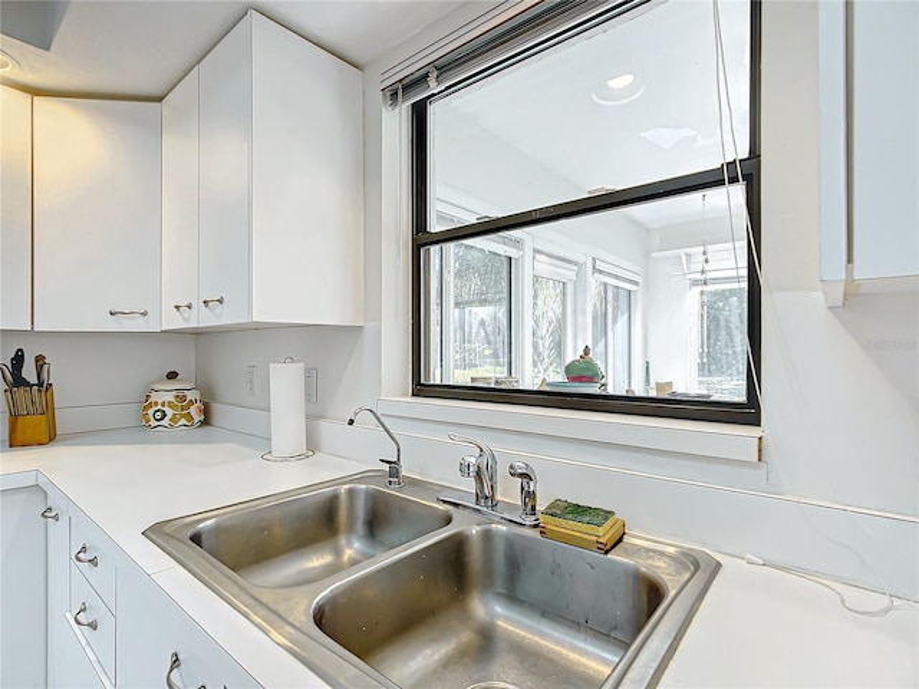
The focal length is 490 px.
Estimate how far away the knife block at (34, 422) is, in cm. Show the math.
Endpoints: (27, 388), (27, 446)
True size ≈ 21.5 cm
Apparent size = 446 − 388 = 58 px
Depth = focal length × true size ÷ apparent size = 490 × 21.5 ÷ 58 = 181.6 cm
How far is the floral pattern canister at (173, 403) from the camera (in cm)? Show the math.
Endpoints: (141, 408), (205, 408)
True size ≈ 28.0 cm
Apparent size = 205 − 141 = 64 px
Depth = focal length × true size ÷ apparent size = 490 × 28.0 ÷ 64 = 214.4 cm
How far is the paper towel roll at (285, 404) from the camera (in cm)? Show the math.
Endpoints: (287, 362), (288, 458)
True size ≈ 31.2 cm
Apparent size = √((288 − 287)² + (458 − 362)²) = 96 px
Depth = focal length × true size ÷ apparent size = 490 × 31.2 ÷ 96 = 159.2 cm
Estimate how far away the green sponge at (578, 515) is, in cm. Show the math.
Endpoints: (543, 508), (611, 525)
True size ≈ 13.6 cm
Apparent size = √((611 − 543)² + (525 − 508)²) = 70 px
Depth = focal length × true size ÷ apparent size = 490 × 13.6 ÷ 70 = 95.2 cm
